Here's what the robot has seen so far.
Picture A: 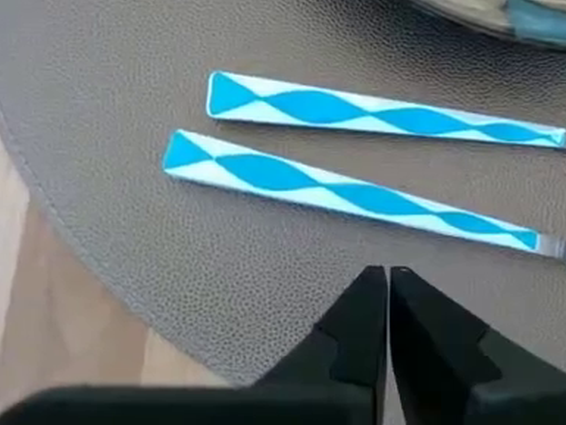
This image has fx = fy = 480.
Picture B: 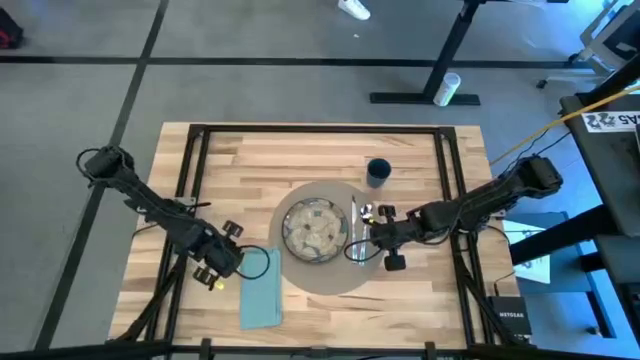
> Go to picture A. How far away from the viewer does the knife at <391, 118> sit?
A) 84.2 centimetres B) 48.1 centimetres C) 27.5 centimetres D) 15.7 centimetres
D
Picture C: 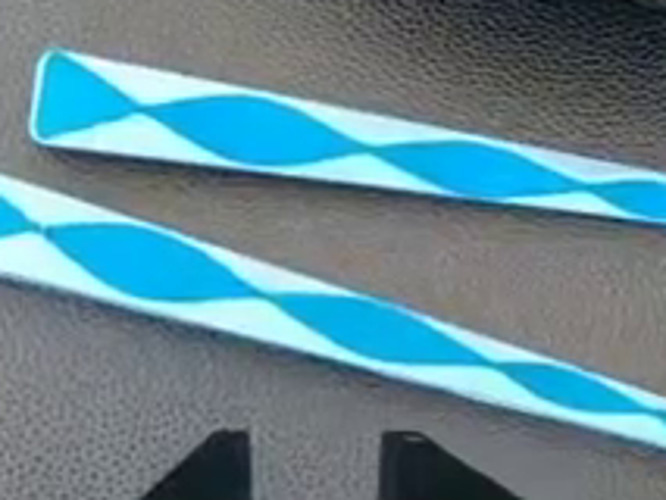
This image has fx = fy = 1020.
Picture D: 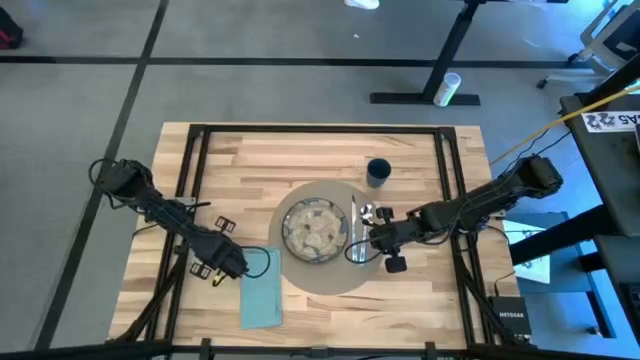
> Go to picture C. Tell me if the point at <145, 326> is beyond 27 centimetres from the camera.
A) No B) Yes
A
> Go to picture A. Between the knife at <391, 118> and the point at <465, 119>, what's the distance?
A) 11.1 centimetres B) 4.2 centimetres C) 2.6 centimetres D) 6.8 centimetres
C
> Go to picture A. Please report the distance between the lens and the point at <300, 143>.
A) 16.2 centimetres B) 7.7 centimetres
A
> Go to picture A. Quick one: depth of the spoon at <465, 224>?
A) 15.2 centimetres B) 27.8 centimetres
A
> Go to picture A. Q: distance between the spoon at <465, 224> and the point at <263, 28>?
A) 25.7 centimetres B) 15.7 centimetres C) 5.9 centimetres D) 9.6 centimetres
D
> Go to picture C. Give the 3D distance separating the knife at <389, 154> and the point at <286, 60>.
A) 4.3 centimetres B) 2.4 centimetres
B
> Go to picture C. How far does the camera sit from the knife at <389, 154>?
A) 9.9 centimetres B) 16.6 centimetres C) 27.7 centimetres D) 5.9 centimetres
B
